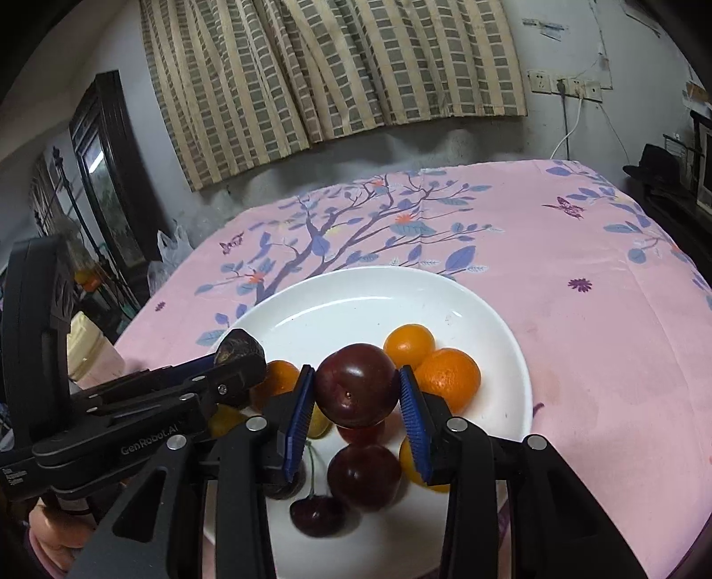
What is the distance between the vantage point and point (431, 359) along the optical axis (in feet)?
0.489

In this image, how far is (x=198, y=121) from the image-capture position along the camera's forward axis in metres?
0.812

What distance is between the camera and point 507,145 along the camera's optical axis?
0.777 metres

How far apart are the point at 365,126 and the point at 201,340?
813mm

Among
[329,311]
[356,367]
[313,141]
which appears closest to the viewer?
[356,367]

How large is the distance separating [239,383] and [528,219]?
38.2 cm

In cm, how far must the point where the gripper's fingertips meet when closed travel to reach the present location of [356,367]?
2.1

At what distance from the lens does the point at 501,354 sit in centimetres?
15.7

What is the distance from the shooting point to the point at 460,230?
33.1 centimetres

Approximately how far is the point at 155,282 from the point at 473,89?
143.5 cm

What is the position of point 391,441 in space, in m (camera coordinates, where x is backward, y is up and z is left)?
(-0.158, -0.087, -0.022)

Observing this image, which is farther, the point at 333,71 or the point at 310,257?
the point at 333,71

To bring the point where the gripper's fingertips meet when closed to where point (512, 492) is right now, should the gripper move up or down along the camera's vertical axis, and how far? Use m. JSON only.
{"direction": "down", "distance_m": 0.017}

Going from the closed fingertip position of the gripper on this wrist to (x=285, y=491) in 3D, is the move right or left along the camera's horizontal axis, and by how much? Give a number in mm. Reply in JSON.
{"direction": "left", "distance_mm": 45}

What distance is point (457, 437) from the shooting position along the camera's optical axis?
68 millimetres

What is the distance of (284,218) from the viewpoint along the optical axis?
51.9 cm

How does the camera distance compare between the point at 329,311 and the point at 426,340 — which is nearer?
the point at 426,340

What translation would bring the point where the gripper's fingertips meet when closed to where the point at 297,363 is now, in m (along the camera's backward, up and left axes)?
(-0.102, -0.015, 0.054)

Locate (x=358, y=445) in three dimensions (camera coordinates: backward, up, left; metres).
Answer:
(-0.130, -0.074, 0.000)

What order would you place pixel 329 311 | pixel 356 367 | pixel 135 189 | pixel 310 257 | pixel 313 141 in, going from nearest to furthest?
1. pixel 356 367
2. pixel 329 311
3. pixel 310 257
4. pixel 313 141
5. pixel 135 189

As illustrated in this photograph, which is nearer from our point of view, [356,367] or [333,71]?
[356,367]

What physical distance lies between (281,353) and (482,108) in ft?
2.867

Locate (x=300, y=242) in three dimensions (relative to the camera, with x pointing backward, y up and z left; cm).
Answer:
(-41.9, 9.6, 9.0)

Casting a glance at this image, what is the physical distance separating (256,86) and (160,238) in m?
0.879

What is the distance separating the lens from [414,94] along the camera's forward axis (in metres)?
0.678

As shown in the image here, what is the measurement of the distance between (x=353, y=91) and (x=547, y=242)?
2.556ft

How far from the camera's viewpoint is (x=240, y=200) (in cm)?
116.2
